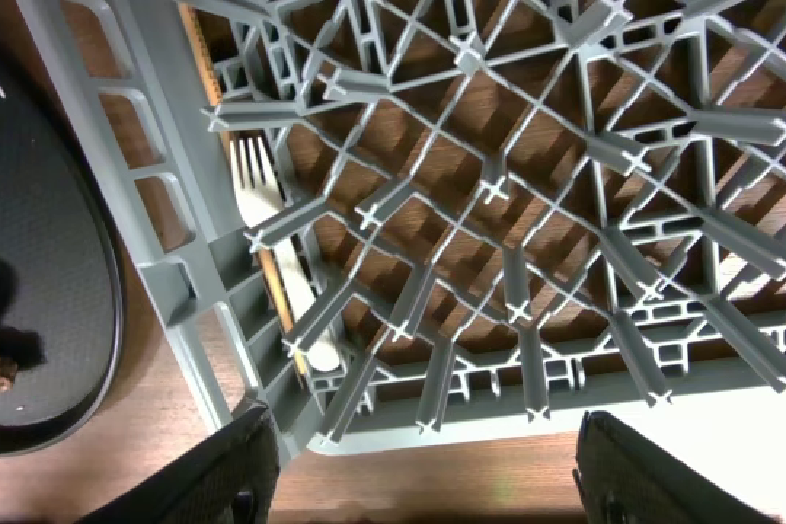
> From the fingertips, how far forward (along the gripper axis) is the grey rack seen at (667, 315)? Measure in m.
Approximately 0.164 m.
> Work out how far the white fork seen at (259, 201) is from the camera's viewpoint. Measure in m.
Approximately 0.250 m.
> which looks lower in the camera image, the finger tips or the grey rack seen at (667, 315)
The finger tips.
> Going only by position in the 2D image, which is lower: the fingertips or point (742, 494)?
Point (742, 494).
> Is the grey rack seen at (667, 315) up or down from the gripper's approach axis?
Down.
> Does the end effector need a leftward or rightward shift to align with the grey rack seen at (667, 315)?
Right.
